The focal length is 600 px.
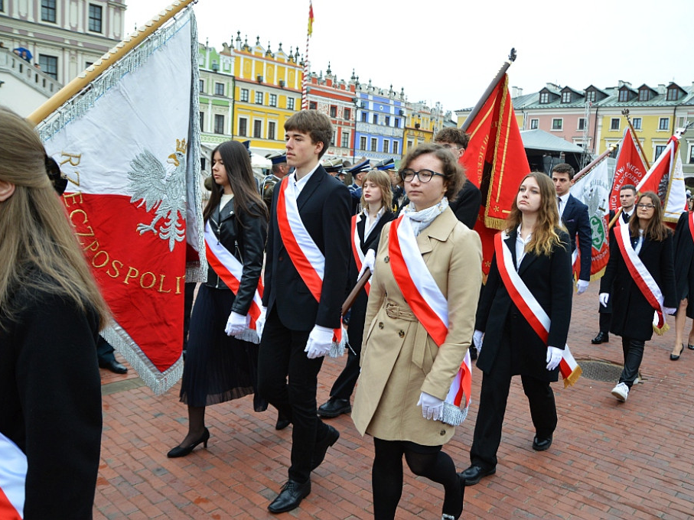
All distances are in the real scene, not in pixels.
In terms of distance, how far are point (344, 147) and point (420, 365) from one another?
210 ft

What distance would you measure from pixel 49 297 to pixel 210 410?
409 centimetres

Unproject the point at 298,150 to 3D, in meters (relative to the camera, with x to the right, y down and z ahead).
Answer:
(-0.30, -0.67, 3.63)

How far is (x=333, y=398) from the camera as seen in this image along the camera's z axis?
533cm

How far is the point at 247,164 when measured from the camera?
4345 mm

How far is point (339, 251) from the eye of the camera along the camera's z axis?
11.7 ft

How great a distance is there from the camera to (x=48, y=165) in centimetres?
171

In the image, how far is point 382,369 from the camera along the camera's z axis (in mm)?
2916

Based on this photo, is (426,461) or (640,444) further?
(640,444)

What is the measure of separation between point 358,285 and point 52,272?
2.41 m

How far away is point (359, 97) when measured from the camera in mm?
67049

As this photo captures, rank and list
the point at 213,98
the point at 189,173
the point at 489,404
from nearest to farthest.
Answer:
the point at 189,173, the point at 489,404, the point at 213,98

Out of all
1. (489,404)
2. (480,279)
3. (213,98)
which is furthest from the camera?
(213,98)

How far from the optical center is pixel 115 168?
306cm

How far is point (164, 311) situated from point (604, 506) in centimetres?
301

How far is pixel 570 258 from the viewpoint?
416cm

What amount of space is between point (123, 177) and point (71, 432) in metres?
1.92

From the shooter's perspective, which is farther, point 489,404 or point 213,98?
point 213,98

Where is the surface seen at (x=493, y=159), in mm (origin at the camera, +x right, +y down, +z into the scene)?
(1403, -961, 5672)

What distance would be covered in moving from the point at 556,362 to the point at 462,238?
1690 millimetres

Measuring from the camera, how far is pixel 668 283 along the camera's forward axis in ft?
19.5

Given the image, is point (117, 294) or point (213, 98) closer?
point (117, 294)

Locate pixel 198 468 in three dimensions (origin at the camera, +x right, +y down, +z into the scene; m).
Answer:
(-1.02, 1.43, 4.12)
